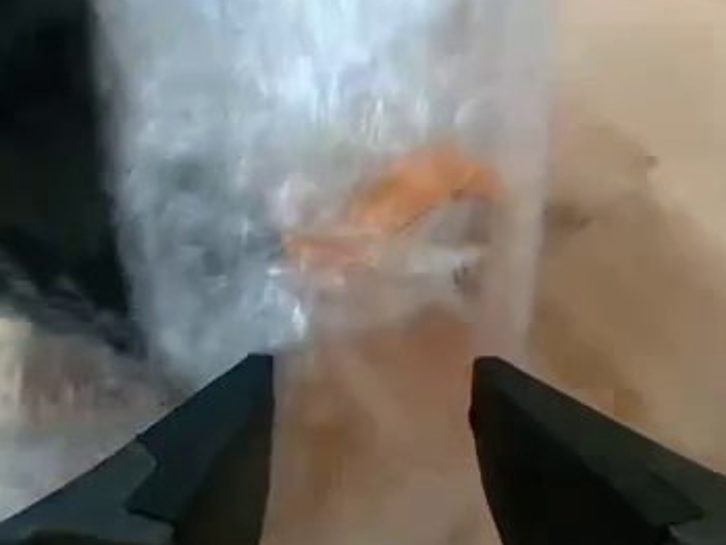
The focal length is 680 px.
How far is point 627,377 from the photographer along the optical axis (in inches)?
7.08

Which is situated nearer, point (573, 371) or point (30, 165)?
point (30, 165)

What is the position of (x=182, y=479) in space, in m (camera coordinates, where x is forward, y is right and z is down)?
(0.064, -0.018, 0.020)

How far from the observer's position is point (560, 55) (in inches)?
8.96

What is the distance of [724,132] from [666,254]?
38 millimetres

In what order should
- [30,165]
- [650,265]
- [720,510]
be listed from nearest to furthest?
[720,510] → [30,165] → [650,265]

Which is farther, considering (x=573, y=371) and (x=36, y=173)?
(x=573, y=371)

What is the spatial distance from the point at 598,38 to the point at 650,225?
7.0 cm

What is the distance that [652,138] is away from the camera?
0.20 m

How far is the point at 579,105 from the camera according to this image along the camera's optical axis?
21.8 centimetres

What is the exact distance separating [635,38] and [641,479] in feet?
0.60

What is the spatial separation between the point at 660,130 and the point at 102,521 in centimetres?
19.0

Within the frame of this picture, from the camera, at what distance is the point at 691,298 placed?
0.18m

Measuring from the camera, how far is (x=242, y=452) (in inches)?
3.00

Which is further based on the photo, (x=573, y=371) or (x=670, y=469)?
(x=573, y=371)

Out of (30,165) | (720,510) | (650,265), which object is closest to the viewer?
(720,510)

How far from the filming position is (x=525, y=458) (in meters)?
0.09

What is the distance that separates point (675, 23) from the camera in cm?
20.9

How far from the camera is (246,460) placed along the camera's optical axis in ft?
0.26

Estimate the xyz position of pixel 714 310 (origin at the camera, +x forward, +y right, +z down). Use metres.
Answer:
(0.173, 0.087, 0.010)

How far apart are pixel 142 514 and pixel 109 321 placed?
0.10 meters

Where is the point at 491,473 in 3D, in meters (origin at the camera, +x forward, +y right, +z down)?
(0.097, 0.018, 0.029)
